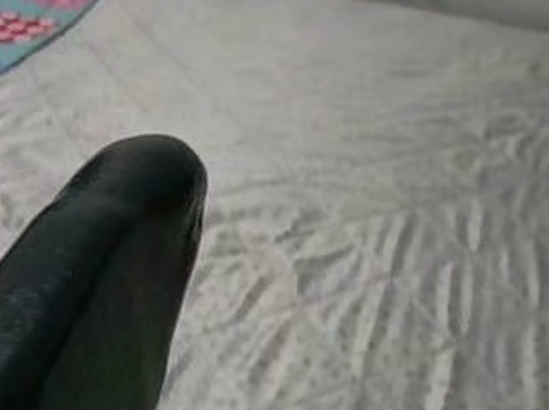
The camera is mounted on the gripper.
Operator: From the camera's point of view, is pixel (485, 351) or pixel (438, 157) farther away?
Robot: pixel (438, 157)
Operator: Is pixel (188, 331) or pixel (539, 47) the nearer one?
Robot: pixel (188, 331)
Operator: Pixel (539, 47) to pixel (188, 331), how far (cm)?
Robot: 85.4
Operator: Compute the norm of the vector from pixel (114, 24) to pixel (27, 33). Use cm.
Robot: 12.7
